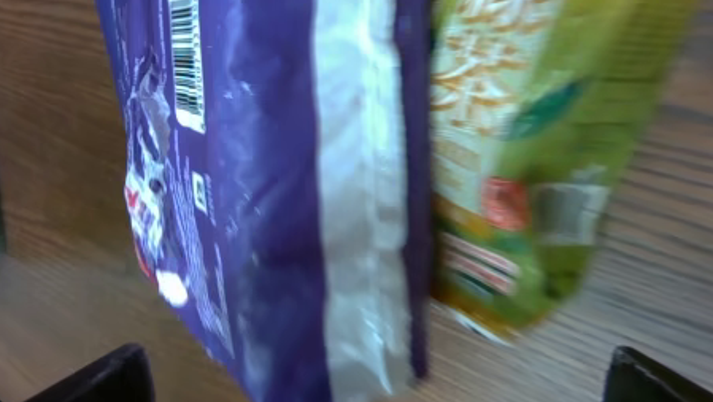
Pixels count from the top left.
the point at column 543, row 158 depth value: 121 millimeters
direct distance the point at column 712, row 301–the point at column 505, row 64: 98 millimeters
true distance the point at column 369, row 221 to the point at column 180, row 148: 48 millimeters
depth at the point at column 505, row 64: 114 millimeters
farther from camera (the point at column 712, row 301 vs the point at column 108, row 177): the point at column 108, row 177
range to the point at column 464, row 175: 126 millimeters
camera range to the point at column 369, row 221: 118 millimeters
